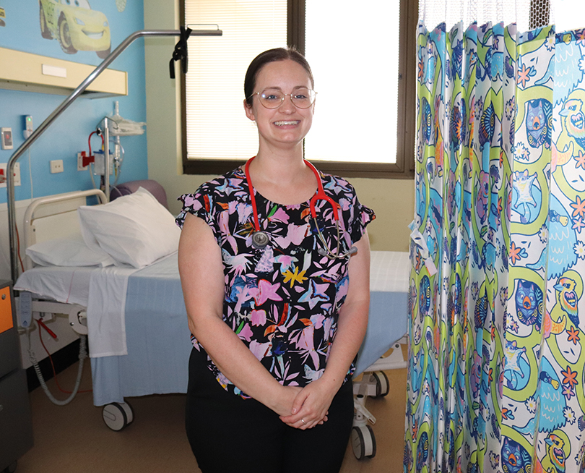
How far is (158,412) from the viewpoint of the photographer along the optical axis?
2.78 meters

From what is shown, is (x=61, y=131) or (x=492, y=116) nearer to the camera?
(x=492, y=116)

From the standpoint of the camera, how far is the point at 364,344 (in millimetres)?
2293

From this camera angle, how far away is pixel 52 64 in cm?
268

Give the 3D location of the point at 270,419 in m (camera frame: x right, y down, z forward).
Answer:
(-0.05, 0.41, 1.28)

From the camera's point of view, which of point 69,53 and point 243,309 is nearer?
point 243,309

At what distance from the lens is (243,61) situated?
13.8ft

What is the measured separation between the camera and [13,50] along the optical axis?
2426 mm

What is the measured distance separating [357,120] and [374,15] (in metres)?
0.73

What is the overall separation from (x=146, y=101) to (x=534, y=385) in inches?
142

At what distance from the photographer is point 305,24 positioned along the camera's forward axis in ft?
13.4

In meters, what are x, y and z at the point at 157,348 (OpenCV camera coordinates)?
(-0.57, 0.47, 2.39)

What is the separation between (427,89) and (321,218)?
0.51m

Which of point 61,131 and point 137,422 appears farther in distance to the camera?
point 61,131

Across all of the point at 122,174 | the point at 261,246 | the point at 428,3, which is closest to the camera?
the point at 261,246

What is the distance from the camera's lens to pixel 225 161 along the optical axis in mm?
4344

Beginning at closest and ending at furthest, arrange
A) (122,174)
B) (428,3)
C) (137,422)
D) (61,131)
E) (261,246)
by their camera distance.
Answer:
(261,246)
(428,3)
(137,422)
(61,131)
(122,174)

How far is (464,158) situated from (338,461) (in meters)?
0.84

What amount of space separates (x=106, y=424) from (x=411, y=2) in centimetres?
326

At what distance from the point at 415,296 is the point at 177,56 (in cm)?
184

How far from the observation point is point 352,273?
4.64 ft

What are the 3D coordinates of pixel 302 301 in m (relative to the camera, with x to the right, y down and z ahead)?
(0.02, 0.15, 1.28)

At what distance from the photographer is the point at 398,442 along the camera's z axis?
2.53 m
